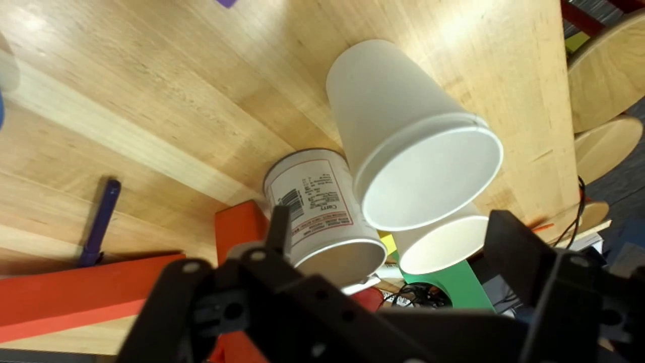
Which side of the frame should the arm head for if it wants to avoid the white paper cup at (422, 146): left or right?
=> left
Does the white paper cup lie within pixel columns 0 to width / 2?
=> no
